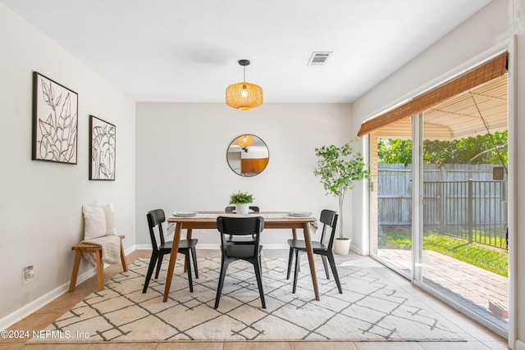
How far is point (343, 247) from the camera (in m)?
4.727
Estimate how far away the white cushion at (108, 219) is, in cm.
366.4
